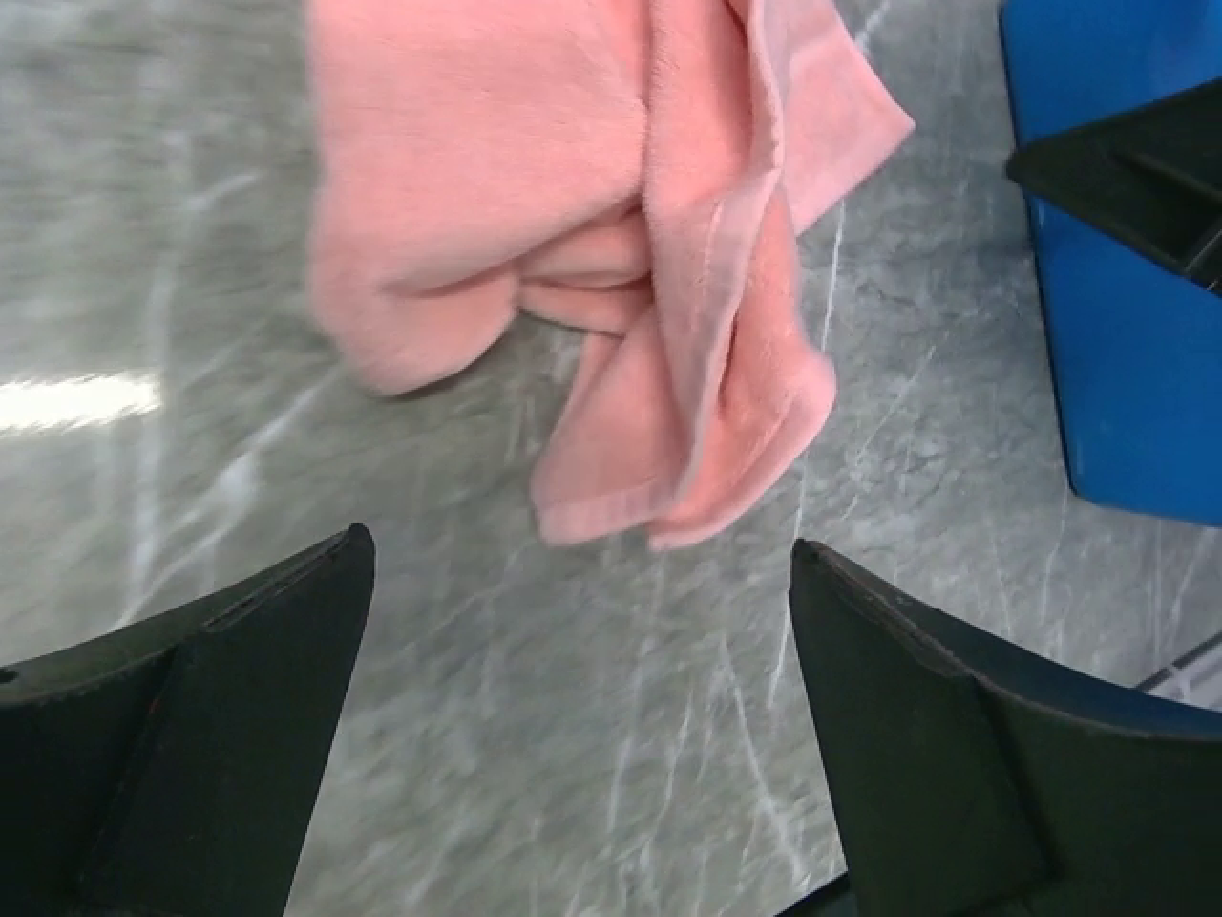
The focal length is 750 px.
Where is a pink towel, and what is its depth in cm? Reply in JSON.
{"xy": [604, 167], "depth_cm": 25.0}
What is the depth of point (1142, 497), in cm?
44.1
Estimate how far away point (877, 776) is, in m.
0.100
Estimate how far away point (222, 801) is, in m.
0.093
